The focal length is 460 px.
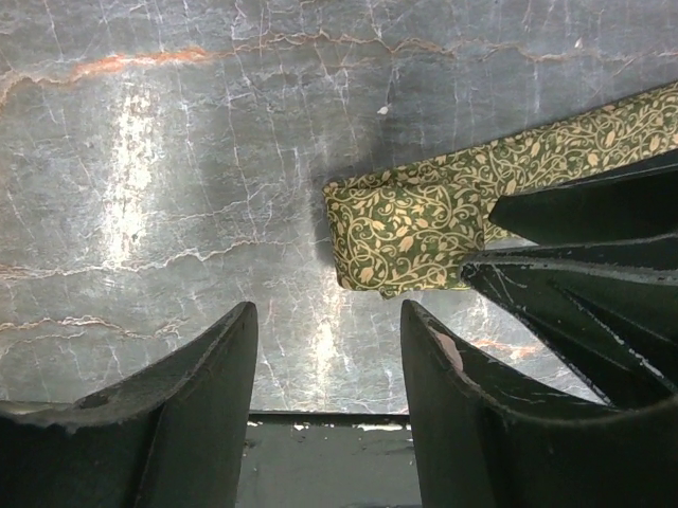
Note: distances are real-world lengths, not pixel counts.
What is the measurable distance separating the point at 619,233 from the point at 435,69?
4.23 inches

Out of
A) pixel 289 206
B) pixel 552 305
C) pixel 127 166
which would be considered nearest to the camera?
pixel 552 305

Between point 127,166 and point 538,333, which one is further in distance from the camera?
point 127,166

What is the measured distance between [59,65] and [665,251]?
21.5 cm

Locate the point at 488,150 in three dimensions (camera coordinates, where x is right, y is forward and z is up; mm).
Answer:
(72, 220, 49)

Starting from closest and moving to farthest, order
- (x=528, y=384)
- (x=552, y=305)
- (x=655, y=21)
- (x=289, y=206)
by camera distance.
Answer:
(x=528, y=384) → (x=552, y=305) → (x=289, y=206) → (x=655, y=21)

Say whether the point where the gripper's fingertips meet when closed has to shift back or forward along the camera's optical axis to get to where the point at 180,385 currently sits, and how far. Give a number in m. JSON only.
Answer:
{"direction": "back", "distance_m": 0.068}

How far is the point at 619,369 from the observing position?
0.493 ft

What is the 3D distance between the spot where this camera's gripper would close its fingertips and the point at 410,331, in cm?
3.3

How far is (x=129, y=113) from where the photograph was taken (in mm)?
187

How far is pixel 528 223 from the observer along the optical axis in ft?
0.611

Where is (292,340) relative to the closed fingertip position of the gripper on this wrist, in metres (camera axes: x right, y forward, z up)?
(-0.020, 0.084, -0.025)

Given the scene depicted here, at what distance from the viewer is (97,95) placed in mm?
182

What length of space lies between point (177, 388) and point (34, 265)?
155mm

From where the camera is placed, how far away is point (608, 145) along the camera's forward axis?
0.233 m

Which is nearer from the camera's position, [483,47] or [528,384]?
[528,384]

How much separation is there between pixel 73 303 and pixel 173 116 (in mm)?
94

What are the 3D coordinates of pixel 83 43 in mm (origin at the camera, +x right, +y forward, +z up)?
(-100, 176, 82)

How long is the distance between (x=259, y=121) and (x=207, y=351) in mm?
129

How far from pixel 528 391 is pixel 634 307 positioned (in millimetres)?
79

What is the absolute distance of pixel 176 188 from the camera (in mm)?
199

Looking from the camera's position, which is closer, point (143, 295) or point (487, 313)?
point (143, 295)

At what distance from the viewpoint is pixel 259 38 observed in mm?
191

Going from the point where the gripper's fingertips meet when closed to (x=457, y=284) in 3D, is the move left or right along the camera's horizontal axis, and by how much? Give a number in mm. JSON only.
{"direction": "right", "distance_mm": 53}

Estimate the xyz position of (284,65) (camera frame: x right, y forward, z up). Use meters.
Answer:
(-0.024, 0.196, 0.081)

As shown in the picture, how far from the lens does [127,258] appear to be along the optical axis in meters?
0.202

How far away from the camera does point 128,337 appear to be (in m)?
0.212
